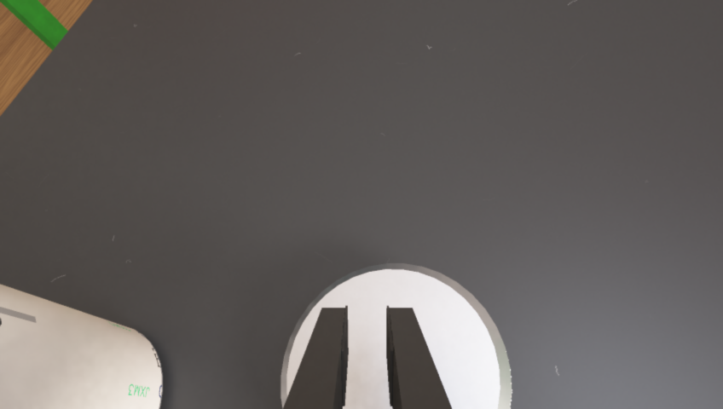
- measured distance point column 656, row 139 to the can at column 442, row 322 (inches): 5.7
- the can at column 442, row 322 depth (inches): 6.5
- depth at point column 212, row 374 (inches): 8.3
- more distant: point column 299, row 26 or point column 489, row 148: point column 299, row 26
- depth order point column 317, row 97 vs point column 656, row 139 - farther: point column 317, row 97
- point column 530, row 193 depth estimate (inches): 8.6
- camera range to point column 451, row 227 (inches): 8.6
